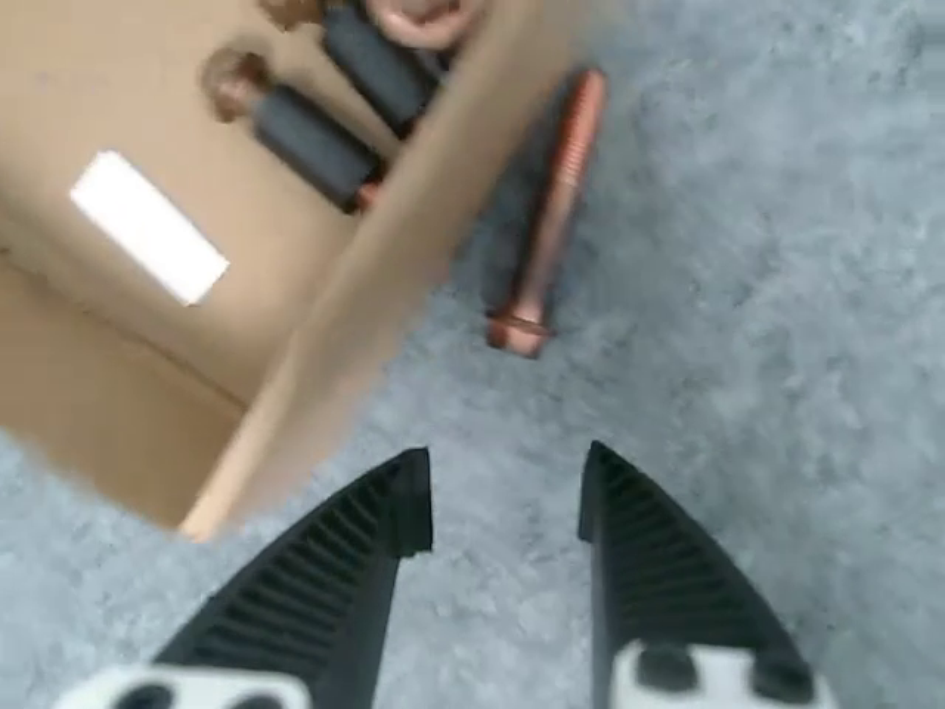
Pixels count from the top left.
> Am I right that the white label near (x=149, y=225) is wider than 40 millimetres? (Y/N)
N
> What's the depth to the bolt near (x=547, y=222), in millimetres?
170 millimetres
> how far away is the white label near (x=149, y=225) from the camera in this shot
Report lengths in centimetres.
19.6 centimetres
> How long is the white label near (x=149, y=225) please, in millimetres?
51 millimetres
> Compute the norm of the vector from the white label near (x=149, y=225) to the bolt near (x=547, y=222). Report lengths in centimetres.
11.6 centimetres
